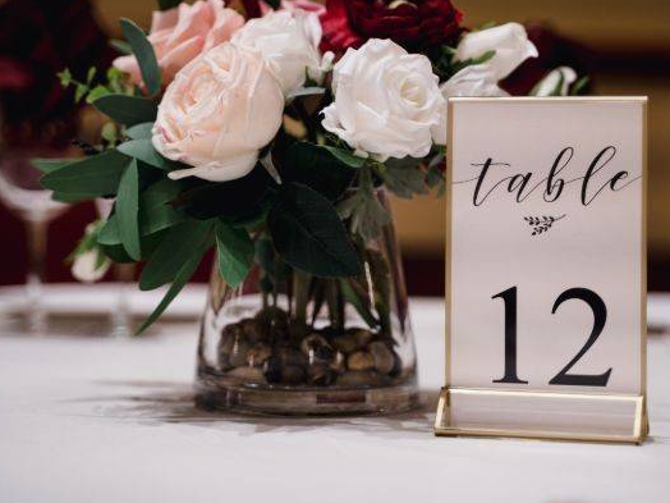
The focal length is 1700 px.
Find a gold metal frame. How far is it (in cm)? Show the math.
Pixel: (449, 388)
Endpoints: (544, 439), (546, 99)
Span in the image = sqrt((546 - 544)^2 + (439 - 99)^2) = 340 px
Physical span: about 17.9 cm
Distance = focal length * physical span / span in the image = 1700 * 17.9 / 340 = 89.5 cm
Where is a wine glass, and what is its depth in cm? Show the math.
Pixel: (31, 213)
Endpoints: (19, 147), (42, 332)
Span in the image = sqrt((42 - 19)^2 + (332 - 147)^2) = 186 px
Physical span: about 14.7 cm
Distance = focal length * physical span / span in the image = 1700 * 14.7 / 186 = 134.4 cm
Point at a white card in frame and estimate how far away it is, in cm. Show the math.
Pixel: (547, 269)
Endpoints: (545, 435), (547, 97)
Span in the image = sqrt((547 - 545)^2 + (435 - 97)^2) = 338 px
Physical span: about 18.1 cm
Distance = focal length * physical span / span in the image = 1700 * 18.1 / 338 = 91.0 cm
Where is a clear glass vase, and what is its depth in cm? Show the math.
Pixel: (310, 339)
Endpoints: (197, 357), (409, 321)
Span in the image = sqrt((409 - 197)^2 + (357 - 321)^2) = 215 px
Physical span: about 12.2 cm
Distance = focal length * physical span / span in the image = 1700 * 12.2 / 215 = 96.5 cm
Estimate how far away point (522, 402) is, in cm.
90.0
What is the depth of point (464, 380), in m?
0.914
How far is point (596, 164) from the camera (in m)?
0.908
